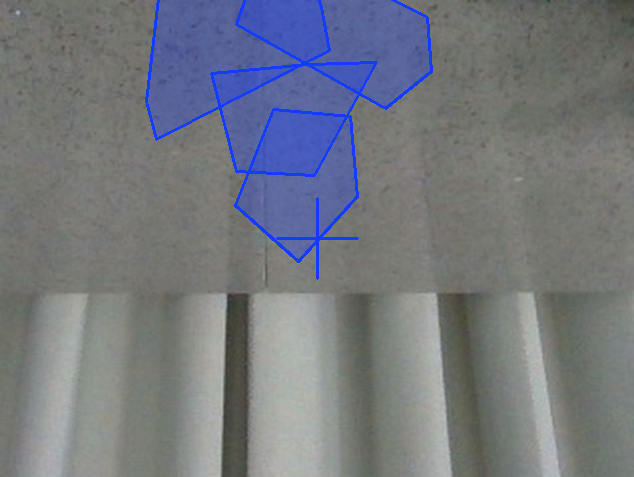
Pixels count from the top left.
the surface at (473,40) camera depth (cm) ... 36.2
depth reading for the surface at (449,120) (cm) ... 42.4
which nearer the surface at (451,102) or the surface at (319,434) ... surface at (451,102)
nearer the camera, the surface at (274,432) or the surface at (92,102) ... surface at (92,102)
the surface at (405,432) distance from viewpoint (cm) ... 64.3
